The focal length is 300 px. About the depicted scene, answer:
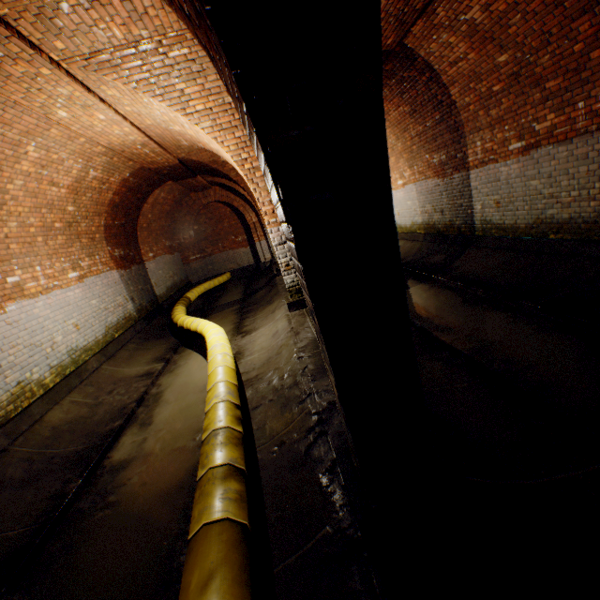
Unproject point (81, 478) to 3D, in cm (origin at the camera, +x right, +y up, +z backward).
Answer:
(-268, -218, -367)

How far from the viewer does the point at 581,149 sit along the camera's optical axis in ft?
15.4

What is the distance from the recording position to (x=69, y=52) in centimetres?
349

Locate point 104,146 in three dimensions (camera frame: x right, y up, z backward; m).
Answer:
(-4.12, 3.23, -6.32)

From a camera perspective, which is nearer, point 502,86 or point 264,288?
point 502,86

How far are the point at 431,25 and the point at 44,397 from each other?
29.6 ft

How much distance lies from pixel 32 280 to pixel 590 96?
966 cm

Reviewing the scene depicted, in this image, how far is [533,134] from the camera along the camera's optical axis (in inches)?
210

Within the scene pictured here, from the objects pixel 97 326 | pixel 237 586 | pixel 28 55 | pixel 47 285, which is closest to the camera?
pixel 237 586

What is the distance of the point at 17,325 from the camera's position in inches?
200

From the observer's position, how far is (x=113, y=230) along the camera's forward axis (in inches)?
353

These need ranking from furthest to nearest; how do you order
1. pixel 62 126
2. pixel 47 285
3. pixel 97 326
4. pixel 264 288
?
1. pixel 264 288
2. pixel 97 326
3. pixel 47 285
4. pixel 62 126

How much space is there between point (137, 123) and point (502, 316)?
7367 millimetres

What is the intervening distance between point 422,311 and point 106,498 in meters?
5.58

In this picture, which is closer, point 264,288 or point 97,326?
point 97,326

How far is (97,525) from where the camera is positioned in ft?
10.1

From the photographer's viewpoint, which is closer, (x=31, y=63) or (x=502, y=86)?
(x=31, y=63)

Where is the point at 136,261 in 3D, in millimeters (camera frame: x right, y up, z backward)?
(-5577, 1326, -10227)

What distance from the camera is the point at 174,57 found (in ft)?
13.0

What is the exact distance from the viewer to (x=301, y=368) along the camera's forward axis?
401 cm

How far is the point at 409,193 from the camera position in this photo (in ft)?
33.5

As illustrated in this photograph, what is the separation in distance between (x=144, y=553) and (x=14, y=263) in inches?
212

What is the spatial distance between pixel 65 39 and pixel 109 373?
562 cm
